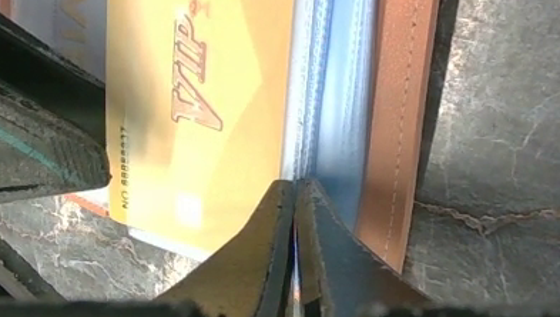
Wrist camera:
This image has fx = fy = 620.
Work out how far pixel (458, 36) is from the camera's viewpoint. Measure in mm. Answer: Somewhere near 131 millimetres.
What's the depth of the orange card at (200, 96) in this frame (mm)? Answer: It's roughly 157 millimetres from the lens.
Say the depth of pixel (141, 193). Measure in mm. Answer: About 176 millimetres.
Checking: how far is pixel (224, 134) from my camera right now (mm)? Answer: Roughly 157 millimetres.
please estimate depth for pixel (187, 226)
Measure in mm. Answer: 171 millimetres from the camera.
